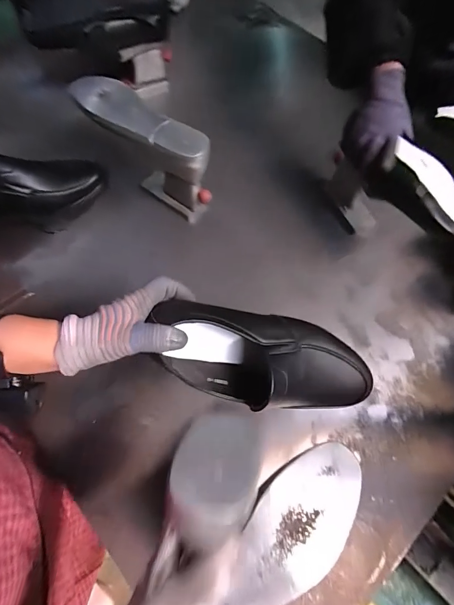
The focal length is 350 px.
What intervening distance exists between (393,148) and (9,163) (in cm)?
68.7

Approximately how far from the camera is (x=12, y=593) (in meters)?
0.290

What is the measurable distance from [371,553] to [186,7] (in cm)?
145.2

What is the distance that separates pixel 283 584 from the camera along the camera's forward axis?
33.6cm

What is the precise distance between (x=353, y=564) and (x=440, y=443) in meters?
0.235

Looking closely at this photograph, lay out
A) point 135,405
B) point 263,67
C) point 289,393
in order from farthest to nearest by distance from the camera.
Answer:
point 263,67
point 135,405
point 289,393

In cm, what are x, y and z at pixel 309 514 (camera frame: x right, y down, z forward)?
(8.4, 21.5, 35.4)

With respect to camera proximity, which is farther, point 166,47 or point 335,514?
point 166,47

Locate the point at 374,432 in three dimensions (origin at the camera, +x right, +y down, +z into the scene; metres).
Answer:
(0.242, 0.213, 0.573)

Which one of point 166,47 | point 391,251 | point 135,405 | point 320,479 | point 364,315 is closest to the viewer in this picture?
point 320,479

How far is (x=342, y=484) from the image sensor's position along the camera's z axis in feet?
1.232

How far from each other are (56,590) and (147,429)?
209mm

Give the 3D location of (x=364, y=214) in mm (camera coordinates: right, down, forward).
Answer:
(306, -196, 777)

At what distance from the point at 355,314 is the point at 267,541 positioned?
42.3 centimetres

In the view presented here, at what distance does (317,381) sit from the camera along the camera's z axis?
42.4cm

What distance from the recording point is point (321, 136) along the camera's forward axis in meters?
0.824

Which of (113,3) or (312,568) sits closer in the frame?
(312,568)

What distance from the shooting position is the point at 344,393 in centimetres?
44.2

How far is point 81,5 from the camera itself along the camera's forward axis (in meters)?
0.772

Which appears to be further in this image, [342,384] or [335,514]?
[342,384]

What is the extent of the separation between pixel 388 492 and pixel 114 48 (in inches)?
40.47

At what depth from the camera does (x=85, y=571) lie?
0.551 m

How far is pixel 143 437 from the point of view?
54.2 centimetres
